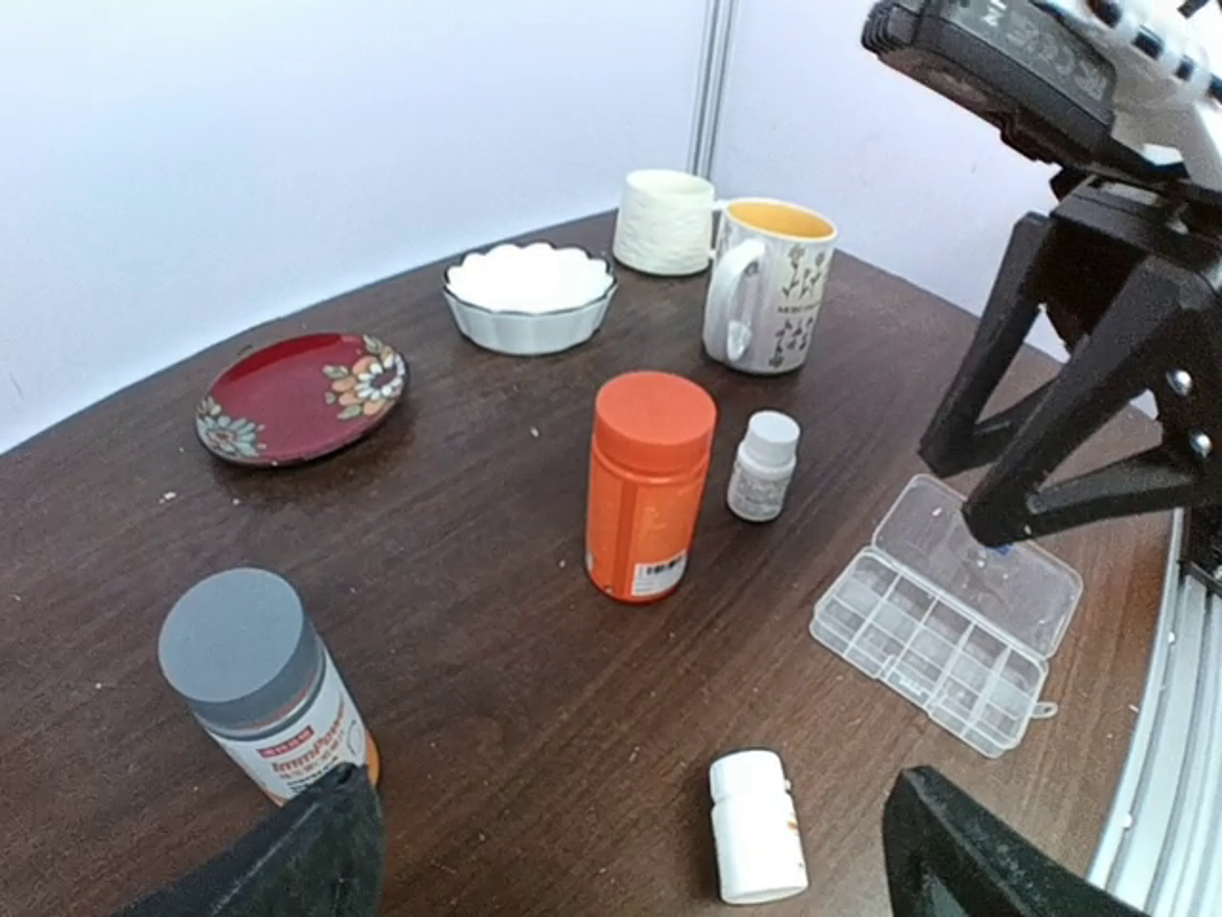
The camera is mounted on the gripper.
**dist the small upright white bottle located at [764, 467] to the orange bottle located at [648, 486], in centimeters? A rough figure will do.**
Straight line: 10 cm.

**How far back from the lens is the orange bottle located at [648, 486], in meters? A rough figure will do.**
Estimated at 0.27 m.

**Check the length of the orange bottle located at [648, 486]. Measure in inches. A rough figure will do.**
Roughly 5 in at its longest.

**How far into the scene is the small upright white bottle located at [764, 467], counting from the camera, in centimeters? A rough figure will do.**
Maybe 35 cm.

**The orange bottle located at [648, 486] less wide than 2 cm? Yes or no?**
No.

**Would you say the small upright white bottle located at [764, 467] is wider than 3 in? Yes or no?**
No.

